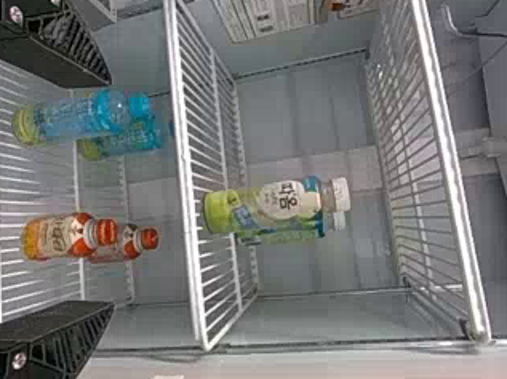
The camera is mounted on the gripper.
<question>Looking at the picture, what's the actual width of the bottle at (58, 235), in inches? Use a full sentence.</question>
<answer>The physical width of the bottle at (58, 235) comes out to 2.3 in.</answer>
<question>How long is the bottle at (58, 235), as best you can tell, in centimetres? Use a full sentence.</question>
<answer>The object referred to as the bottle at (58, 235) is roughly 14.2 cm long.</answer>
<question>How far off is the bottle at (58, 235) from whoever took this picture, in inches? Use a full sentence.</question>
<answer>Along the camera's viewing axis, the bottle at (58, 235) is 19.0 in out.</answer>
